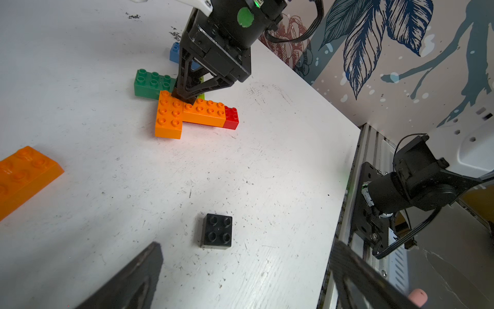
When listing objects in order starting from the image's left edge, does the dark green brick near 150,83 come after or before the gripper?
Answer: before
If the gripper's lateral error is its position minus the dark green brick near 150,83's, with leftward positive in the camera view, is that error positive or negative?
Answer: negative
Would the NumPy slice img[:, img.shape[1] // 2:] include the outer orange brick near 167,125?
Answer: no
